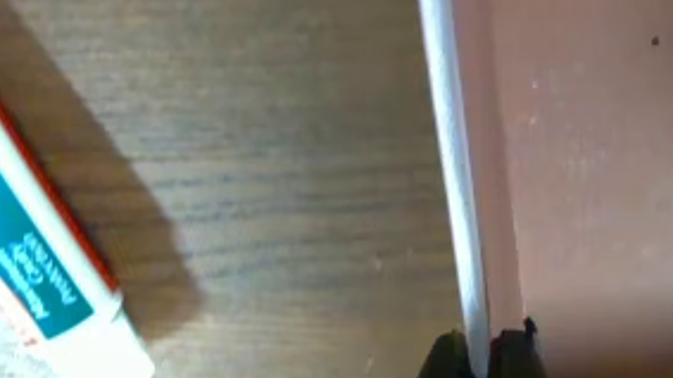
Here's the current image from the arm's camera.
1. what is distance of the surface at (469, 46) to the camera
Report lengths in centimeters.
~15.7 cm
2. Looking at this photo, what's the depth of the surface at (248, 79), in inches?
~7.0 in
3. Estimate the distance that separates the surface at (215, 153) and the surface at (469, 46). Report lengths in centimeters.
~6.6 cm
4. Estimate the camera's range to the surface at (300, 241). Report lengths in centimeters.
~19.4 cm
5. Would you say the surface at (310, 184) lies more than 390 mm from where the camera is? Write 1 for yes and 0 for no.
0
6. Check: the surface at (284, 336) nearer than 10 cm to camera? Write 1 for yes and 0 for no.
0
